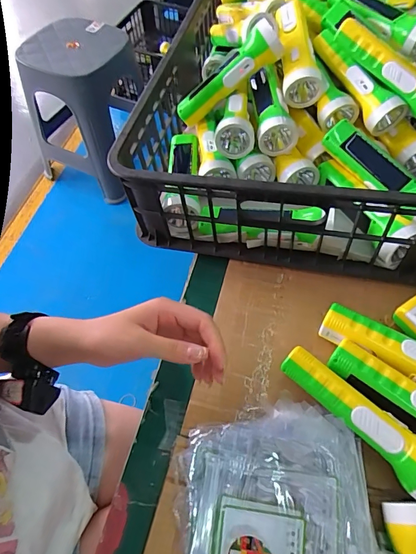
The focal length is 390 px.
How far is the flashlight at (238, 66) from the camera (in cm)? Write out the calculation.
Edge pixels: (277, 27), (187, 125)
Actual size ~ 19.0 cm
Apparent size = sqrt((277 - 187)**2 + (125 - 27)**2) = 133 px
Depth = focal length * actual size / apparent size = 390 * 19.0 / 133 = 55.7 cm
